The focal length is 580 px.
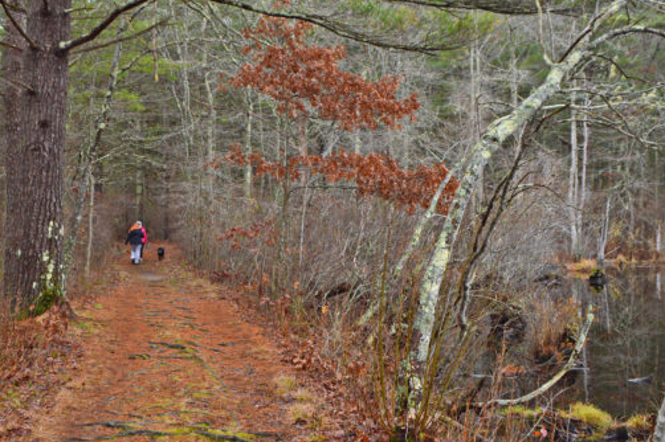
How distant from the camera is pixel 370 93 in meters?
9.52

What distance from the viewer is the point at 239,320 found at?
10033mm

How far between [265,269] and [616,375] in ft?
22.8

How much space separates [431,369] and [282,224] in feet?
19.5

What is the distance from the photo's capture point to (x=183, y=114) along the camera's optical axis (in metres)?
19.7

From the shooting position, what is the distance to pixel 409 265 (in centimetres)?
776

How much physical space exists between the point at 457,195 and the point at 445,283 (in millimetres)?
940

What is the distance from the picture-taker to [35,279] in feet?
23.6

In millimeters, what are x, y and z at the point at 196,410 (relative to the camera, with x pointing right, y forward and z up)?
(-1259, 5493, -1777)

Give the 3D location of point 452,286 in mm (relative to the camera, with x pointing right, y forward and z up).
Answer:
(1113, 5330, -607)

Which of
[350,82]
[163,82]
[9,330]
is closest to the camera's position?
[9,330]

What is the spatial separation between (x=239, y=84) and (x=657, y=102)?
7433 millimetres

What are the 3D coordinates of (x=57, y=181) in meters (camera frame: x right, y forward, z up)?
(-3.34, 7.32, 0.47)

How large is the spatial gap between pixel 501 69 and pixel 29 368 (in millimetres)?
19373

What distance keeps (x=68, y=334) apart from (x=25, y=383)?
1839mm

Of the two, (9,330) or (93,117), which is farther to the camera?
(93,117)

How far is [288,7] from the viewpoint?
1063 centimetres

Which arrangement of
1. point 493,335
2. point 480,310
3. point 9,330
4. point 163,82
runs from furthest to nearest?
point 163,82 → point 493,335 → point 9,330 → point 480,310

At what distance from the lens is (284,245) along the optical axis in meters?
10.5

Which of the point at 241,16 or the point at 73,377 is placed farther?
the point at 241,16

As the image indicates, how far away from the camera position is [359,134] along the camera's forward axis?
62.9 feet

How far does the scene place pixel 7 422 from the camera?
4690 mm

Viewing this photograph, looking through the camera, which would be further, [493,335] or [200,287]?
[200,287]
